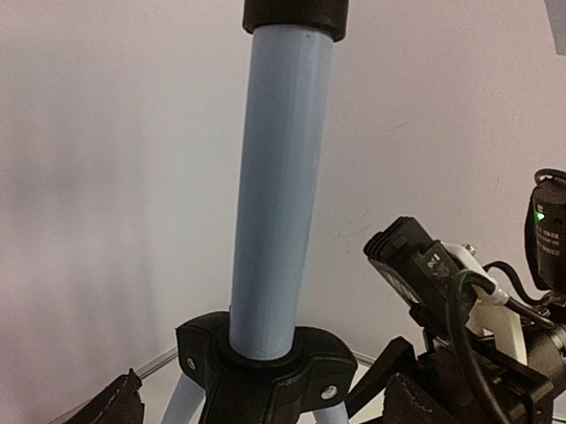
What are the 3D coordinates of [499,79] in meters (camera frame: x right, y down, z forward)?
(0.301, -0.181, 0.407)

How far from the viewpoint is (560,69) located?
36.0 centimetres

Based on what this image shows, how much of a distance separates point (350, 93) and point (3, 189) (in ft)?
1.553

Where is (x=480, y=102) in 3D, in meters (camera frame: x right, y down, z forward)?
(0.276, -0.151, 0.428)

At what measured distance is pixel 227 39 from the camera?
495 mm

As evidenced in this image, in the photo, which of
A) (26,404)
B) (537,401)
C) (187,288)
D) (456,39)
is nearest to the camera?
(537,401)

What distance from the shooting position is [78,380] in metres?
0.372

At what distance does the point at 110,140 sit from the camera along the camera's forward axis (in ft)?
1.195

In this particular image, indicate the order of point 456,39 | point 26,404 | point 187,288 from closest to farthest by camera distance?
point 26,404
point 456,39
point 187,288

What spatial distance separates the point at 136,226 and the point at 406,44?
1.482ft

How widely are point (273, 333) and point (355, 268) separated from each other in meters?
0.473

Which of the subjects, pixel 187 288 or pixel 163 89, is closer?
pixel 163 89

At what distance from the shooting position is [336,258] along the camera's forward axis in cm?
57.9

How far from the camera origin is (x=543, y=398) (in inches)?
4.36

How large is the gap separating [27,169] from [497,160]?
1.865ft

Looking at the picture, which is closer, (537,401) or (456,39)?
(537,401)

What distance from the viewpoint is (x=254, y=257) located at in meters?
0.102

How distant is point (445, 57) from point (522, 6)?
5.79 inches

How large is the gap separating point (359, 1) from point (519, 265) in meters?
0.459

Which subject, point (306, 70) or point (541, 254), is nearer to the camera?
point (306, 70)

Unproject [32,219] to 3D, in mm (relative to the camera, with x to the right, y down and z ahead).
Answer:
(-252, 8, 298)

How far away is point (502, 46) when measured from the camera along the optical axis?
0.393 m

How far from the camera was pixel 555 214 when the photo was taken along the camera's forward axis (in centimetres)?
14.7
